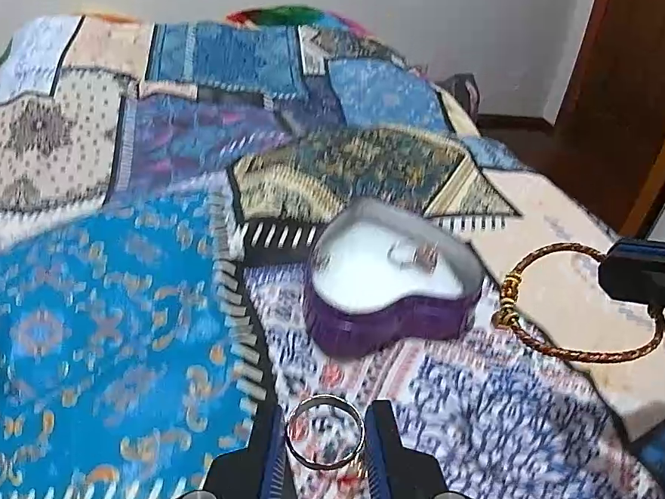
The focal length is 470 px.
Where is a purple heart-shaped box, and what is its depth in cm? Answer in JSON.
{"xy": [340, 332], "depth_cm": 23.9}
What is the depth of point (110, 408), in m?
0.196
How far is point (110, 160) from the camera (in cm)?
49.3
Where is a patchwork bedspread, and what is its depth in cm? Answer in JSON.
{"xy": [89, 328], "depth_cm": 25.1}
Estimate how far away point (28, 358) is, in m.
0.229
